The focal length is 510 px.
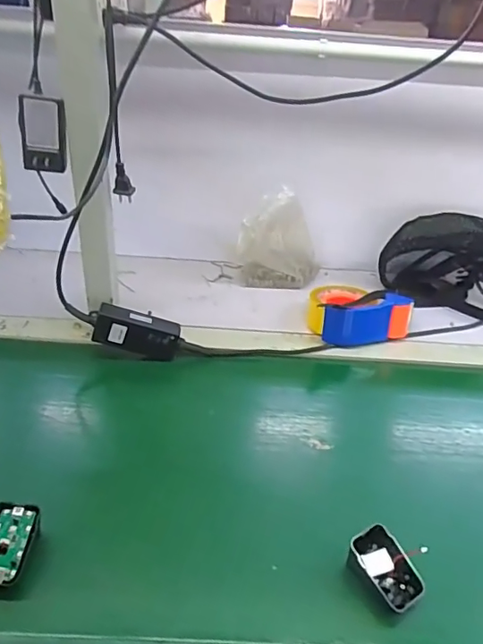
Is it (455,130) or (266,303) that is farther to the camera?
(455,130)

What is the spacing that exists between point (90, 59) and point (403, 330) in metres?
0.565

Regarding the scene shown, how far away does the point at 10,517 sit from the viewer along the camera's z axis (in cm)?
46.9

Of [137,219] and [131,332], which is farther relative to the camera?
[137,219]

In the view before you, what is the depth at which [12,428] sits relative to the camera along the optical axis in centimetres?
120.3

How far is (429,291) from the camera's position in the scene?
93.6 cm

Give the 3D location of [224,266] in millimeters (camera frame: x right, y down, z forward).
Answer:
(-34, -106, 980)

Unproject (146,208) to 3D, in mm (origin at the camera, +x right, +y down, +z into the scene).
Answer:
(-155, -184, 828)

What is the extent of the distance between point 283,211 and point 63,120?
1.272 feet

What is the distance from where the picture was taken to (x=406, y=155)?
3.298 ft

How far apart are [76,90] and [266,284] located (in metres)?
0.452

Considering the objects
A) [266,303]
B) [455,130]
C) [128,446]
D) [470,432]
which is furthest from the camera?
[455,130]

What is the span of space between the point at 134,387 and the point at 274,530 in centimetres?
34.1

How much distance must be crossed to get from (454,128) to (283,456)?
723 millimetres

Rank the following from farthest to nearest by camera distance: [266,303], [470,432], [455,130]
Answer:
[455,130], [266,303], [470,432]

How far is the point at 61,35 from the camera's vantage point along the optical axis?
556 millimetres

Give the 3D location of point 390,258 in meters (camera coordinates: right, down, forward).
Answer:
(0.268, -0.115, 0.913)

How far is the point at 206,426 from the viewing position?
835mm

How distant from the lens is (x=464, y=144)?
102.3 centimetres

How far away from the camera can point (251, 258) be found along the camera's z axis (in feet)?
2.830

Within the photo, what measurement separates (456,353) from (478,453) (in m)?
0.201

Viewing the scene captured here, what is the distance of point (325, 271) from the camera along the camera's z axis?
0.993 metres

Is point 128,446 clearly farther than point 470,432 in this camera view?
Yes
